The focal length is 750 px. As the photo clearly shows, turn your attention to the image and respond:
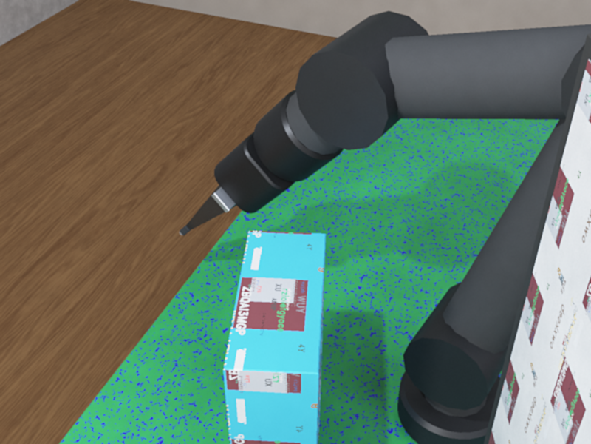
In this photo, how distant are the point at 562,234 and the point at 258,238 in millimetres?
277

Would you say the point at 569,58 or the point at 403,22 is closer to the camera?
the point at 569,58

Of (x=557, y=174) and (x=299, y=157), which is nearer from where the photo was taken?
(x=557, y=174)

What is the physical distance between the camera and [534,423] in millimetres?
418

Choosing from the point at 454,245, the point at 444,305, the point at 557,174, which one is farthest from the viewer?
the point at 454,245

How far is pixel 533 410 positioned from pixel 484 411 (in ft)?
0.916

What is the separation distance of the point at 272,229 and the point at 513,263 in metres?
0.445

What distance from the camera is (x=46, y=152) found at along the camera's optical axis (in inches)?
109.66

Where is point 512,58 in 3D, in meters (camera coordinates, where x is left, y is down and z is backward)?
(-0.138, -0.104, -0.478)

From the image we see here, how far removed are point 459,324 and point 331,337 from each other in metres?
0.215

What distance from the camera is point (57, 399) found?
1884mm

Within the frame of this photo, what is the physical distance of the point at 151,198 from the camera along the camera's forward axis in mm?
2555

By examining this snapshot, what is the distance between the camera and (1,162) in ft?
8.959

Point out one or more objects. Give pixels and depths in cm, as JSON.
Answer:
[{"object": "box", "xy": [277, 341], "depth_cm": 51.0}]

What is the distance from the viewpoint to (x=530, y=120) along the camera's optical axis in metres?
1.171

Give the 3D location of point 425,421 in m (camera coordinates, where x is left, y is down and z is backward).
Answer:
(-0.117, 0.180, -0.680)

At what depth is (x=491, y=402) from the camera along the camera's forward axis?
69.6 cm

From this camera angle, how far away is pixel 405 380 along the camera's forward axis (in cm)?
71.7
